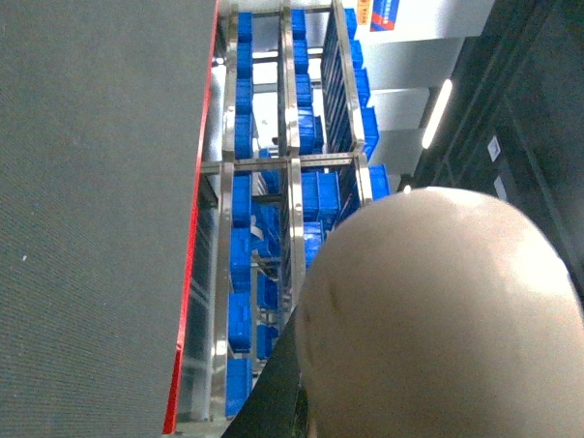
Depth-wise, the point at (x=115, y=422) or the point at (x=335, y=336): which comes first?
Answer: The point at (x=335, y=336).
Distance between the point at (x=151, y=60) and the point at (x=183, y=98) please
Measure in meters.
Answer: 0.127 meters.
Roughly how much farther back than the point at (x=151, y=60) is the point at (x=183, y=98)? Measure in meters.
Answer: 0.126 meters.
